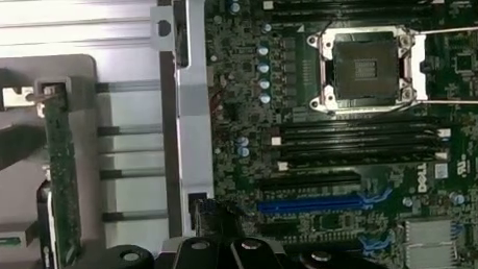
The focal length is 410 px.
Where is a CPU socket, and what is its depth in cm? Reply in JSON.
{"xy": [365, 60], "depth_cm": 36.0}
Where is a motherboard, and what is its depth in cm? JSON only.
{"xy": [365, 92], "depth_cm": 36.1}
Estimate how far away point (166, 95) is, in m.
0.357
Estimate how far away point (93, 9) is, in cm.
37.2
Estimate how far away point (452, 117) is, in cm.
36.6
